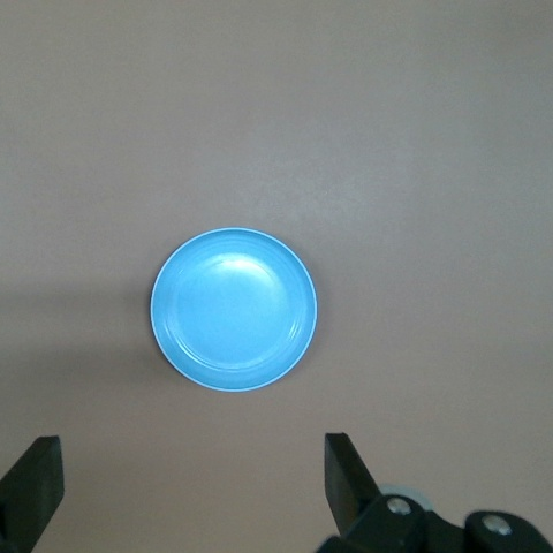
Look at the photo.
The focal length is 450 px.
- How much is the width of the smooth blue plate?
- 19.8 centimetres
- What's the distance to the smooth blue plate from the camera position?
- 54.8 centimetres
